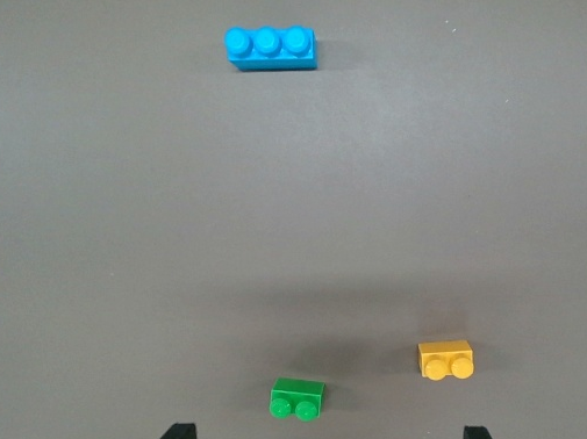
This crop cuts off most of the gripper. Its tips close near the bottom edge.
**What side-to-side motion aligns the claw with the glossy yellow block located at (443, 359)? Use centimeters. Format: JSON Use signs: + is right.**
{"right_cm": 11.0}

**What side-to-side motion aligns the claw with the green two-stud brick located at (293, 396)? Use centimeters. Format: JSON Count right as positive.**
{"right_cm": -7.3}

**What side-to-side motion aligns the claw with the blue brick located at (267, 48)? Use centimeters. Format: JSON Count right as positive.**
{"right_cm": -8.9}

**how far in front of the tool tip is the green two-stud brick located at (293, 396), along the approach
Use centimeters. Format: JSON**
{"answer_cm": 38.0}

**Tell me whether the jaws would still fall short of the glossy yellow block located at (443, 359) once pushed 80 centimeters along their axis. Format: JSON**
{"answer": false}

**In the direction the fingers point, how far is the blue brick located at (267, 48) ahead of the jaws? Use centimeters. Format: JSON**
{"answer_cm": 33.7}

